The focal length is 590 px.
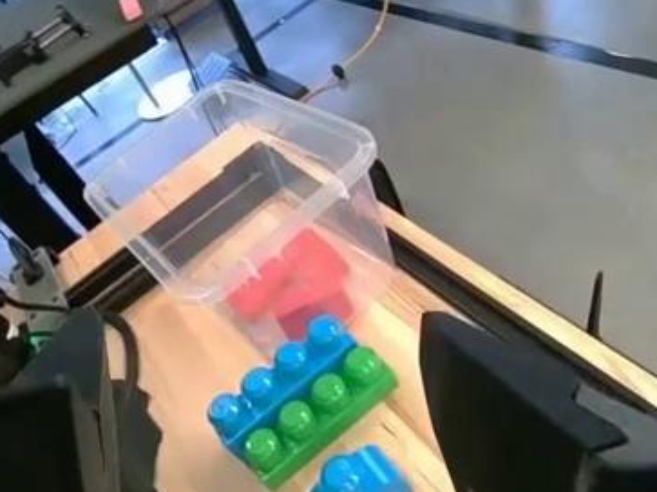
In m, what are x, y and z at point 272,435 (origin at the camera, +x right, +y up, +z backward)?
(-0.042, -0.138, -0.431)

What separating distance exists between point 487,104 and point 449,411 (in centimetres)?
208.0

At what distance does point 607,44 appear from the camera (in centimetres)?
203.5

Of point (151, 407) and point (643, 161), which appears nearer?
point (151, 407)

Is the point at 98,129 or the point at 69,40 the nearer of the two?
the point at 69,40

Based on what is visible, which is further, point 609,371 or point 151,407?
point 151,407

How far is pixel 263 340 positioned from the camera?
18.02 inches

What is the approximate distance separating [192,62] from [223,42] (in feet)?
0.628

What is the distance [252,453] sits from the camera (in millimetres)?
425

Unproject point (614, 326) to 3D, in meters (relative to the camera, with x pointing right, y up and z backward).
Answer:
(0.635, -0.180, -1.372)

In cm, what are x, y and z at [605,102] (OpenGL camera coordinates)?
(84.0, 44.1, -185.5)

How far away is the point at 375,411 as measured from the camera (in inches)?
17.99

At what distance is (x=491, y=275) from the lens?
0.496 m

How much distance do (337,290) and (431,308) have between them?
3.24 inches

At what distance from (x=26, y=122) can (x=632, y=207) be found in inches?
56.16

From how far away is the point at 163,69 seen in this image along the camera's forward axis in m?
3.046

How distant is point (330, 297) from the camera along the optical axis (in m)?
0.478

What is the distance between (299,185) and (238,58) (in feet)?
7.776

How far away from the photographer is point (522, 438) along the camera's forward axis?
78 mm

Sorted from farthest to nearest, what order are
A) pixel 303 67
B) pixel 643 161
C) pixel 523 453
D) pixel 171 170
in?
pixel 303 67 → pixel 643 161 → pixel 171 170 → pixel 523 453

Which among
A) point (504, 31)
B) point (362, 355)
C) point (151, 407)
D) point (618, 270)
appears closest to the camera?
point (362, 355)

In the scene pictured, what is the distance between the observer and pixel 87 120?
298.1 centimetres

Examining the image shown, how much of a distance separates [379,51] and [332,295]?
2.240 meters
